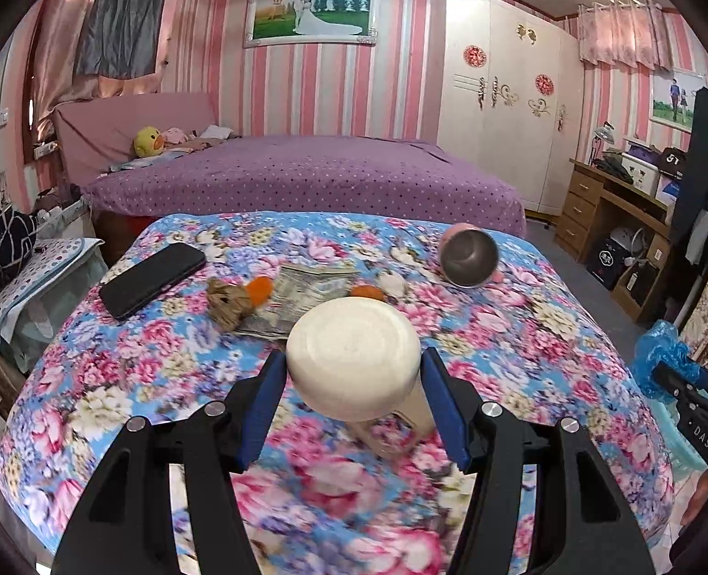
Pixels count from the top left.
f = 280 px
In camera coordinates, the flowered cloth @ (123, 360) has a depth of 20 cm.
Depth-wise, of the spot at (337, 100) and the printed wrapper @ (306, 293), the nearer is the printed wrapper @ (306, 293).
From the camera's viewpoint, the farther of the crumpled brown scrap @ (229, 305) and the spot at (208, 203) is the spot at (208, 203).
The z-distance from the camera to the spot at (423, 312) is 30 cm.
From the lens, the spot at (389, 493) is about 14 cm away.
Seen from the camera, the spot at (387, 115) lies at a depth of 248 cm.
